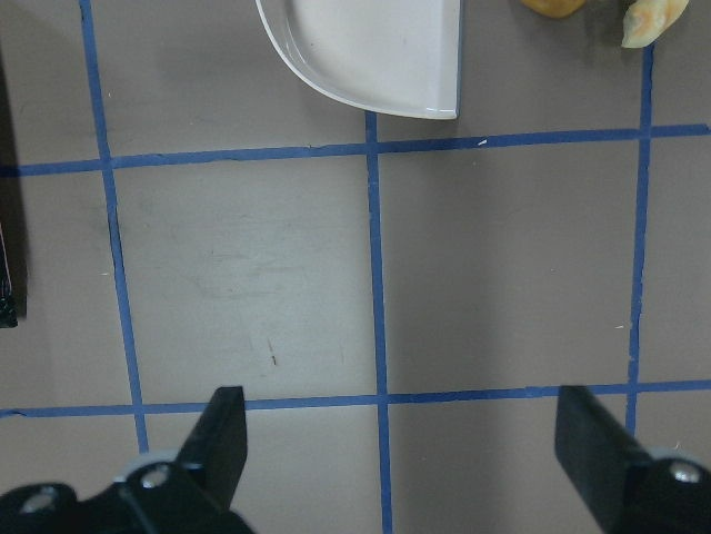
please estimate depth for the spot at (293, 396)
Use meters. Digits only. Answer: 0.503
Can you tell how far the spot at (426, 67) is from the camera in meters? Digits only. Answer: 0.441
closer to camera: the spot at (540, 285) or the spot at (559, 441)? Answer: spot at (559, 441)
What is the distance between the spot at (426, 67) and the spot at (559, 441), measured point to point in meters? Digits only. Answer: 0.371
